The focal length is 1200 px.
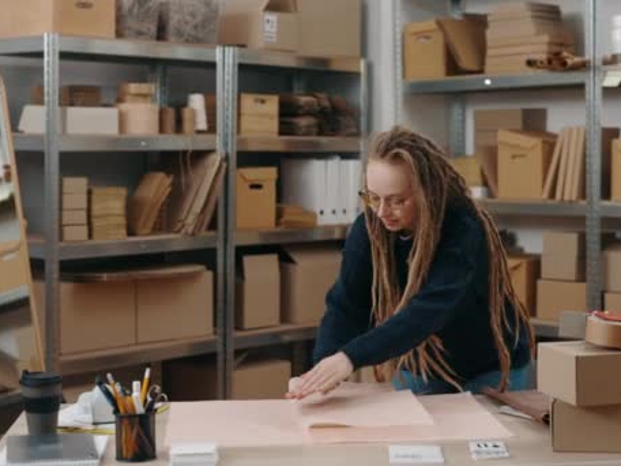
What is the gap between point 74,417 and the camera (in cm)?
270

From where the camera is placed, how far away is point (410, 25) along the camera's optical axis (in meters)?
5.35

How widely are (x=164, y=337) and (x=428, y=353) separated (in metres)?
2.01

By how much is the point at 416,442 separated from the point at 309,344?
3.22 metres

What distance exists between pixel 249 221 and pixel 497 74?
1216 mm

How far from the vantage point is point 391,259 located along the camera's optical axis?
3079mm

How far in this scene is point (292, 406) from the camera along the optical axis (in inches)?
108

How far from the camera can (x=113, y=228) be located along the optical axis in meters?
4.68

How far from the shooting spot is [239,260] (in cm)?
536

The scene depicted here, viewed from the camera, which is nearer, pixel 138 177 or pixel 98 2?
pixel 98 2

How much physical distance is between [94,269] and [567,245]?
193 centimetres

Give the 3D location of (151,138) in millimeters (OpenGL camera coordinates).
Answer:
(-622, 371, -4743)

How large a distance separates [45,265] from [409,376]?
1843 millimetres

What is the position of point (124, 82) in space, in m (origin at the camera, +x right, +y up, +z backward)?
(-0.81, 0.65, -5.25)

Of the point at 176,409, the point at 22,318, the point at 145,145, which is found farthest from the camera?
the point at 145,145

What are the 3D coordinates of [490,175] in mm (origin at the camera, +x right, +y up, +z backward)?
(776, 249, -5159)

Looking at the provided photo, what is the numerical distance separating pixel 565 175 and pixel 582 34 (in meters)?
0.77

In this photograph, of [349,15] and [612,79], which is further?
[349,15]

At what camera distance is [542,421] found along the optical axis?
2.62 meters

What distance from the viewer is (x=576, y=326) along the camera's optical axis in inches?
98.7

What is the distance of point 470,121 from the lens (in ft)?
18.6

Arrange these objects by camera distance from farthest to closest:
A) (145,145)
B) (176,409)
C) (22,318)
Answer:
1. (145,145)
2. (22,318)
3. (176,409)
